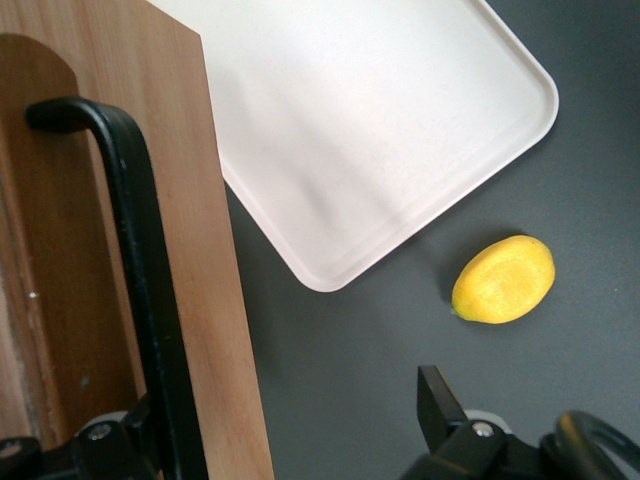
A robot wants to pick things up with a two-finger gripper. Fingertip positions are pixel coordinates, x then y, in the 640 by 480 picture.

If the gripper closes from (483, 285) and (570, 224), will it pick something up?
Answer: No

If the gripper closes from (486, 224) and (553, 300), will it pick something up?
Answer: Yes

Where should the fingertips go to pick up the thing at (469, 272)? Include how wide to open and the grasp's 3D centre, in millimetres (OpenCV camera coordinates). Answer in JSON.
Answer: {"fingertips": [[463, 245], [534, 312]], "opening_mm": 79, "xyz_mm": [144, 32, 318]}

